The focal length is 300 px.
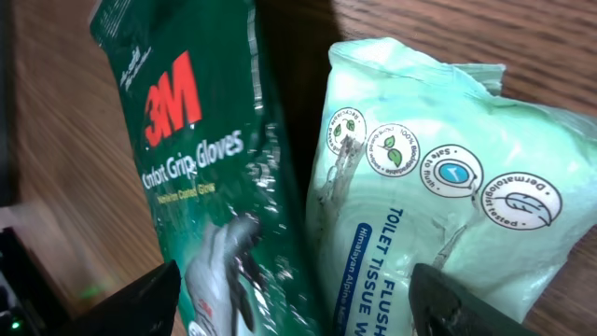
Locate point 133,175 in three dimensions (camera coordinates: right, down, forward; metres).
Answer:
(-0.113, 0.006, 0.209)

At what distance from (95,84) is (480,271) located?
0.26m

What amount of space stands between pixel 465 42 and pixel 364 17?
0.04m

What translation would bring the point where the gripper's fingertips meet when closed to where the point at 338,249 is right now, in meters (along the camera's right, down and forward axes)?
(0.014, -0.009, 0.000)

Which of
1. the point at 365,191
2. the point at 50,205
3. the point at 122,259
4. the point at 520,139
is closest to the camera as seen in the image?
the point at 520,139

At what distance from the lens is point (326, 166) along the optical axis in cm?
9.8

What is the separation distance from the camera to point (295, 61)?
0.426 feet

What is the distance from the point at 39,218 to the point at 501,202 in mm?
413

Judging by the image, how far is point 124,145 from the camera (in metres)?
0.21

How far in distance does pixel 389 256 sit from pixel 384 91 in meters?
0.05

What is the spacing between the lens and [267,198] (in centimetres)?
9.4

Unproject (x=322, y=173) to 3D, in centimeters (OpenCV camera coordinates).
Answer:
(0.9, 0.2, 9.9)

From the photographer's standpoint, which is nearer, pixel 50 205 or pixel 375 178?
pixel 375 178

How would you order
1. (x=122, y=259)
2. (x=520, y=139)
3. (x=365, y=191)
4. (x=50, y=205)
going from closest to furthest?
(x=520, y=139), (x=365, y=191), (x=122, y=259), (x=50, y=205)

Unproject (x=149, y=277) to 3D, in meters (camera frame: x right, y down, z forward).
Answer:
(-0.039, 0.029, 0.080)

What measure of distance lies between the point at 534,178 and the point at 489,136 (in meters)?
0.01

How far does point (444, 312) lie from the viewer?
0.244 ft

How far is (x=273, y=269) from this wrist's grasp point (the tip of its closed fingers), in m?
0.007

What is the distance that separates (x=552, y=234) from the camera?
0.238ft

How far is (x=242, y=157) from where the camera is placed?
0.10m

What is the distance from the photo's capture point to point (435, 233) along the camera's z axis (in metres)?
0.08

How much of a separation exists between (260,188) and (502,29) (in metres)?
0.09

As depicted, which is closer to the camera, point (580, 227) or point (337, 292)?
point (580, 227)

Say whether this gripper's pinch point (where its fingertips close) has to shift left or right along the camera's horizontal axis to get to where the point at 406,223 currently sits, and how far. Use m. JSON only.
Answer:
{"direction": "right", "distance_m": 0.032}

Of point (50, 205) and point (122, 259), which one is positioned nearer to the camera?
point (122, 259)

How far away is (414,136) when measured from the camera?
0.08 m

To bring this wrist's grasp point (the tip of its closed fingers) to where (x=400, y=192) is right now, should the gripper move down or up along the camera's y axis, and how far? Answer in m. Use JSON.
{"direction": "up", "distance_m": 0.027}
